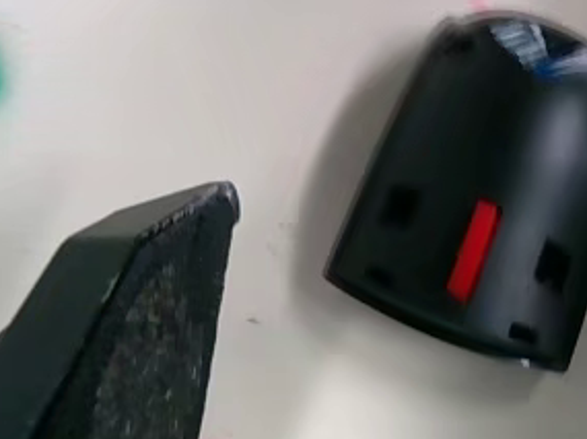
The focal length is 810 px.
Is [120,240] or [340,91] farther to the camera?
[340,91]

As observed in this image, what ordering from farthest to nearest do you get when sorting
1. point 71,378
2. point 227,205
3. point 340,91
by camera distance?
point 340,91 > point 227,205 > point 71,378

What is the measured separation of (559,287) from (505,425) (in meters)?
0.033

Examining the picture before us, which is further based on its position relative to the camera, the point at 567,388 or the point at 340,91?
the point at 340,91

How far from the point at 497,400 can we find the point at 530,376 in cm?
1.0

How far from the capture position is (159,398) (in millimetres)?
82

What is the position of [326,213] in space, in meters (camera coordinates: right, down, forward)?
(0.009, -0.002, 0.209)

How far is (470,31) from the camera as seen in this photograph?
0.208 meters

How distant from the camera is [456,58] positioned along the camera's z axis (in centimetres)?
20.6

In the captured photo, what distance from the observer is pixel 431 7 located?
246mm

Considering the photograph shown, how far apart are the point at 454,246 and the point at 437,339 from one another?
2.0 cm

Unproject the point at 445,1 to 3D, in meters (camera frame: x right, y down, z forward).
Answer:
(0.048, -0.069, 0.247)

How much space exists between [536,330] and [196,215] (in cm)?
10.5

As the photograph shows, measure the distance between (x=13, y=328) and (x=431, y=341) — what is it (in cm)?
13.4

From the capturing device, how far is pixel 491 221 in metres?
0.178

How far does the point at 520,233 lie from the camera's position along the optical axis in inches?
6.97

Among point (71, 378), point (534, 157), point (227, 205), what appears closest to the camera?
point (71, 378)

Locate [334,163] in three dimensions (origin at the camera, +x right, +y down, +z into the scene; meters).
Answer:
(0.011, -0.015, 0.216)

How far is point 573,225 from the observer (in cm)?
18.1

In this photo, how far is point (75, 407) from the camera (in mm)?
66

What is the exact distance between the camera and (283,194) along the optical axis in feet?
0.690

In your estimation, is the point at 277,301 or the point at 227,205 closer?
the point at 227,205

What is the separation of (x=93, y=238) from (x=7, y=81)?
0.154 meters
